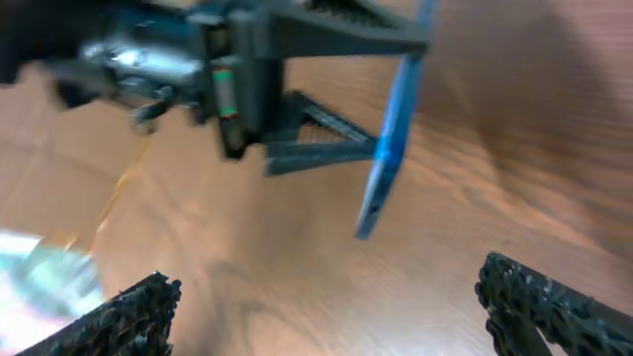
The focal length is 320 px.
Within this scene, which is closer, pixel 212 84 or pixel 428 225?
pixel 212 84

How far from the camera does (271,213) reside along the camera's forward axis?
0.412 meters

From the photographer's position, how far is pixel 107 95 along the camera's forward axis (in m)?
0.173

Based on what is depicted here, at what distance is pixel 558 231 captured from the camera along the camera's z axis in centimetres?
21.9

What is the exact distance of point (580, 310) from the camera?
0.064 metres

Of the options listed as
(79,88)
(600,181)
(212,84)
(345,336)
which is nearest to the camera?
(212,84)

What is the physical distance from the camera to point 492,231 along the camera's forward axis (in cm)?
24.4

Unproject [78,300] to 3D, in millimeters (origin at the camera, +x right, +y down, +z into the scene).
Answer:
(-631, 332, 854)

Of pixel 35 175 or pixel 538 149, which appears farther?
pixel 35 175

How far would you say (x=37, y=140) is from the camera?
67.8 cm

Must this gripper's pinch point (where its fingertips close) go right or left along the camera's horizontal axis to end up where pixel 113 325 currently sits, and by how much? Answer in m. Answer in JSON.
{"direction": "left", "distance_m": 0.045}

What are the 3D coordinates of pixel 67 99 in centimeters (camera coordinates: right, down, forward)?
(-14.3, -4.5, 18.5)

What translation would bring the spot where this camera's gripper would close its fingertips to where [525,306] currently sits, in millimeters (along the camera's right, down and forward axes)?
(50, -4, -19)

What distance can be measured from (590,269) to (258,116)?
0.226 metres

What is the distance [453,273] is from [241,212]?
293mm

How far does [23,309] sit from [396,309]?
0.958 metres

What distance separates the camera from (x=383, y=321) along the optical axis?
0.271m

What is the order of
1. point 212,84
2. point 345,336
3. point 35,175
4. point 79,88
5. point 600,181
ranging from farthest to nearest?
1. point 35,175
2. point 345,336
3. point 600,181
4. point 79,88
5. point 212,84

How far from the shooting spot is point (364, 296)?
291mm

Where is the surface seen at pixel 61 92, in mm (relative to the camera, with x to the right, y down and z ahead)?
(-143, -48, 180)

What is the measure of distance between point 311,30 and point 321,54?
0.012 metres

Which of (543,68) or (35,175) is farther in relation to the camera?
(35,175)

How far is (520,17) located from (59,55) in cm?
35.7

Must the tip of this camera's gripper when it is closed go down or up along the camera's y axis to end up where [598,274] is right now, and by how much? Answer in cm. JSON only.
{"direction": "down", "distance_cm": 2.6}

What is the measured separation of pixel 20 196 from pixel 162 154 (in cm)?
31.9

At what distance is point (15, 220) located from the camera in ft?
2.309

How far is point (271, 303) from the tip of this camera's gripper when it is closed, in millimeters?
287
